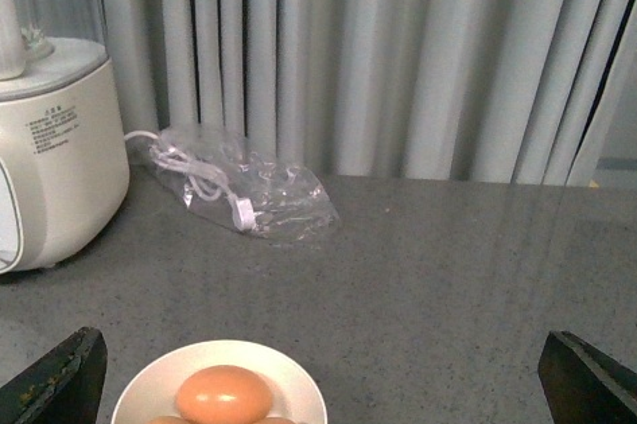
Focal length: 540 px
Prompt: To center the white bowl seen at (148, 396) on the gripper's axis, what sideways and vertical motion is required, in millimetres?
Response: left by 81 millimetres / down by 178 millimetres

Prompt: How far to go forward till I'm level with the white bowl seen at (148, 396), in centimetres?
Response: about 14.8 centimetres

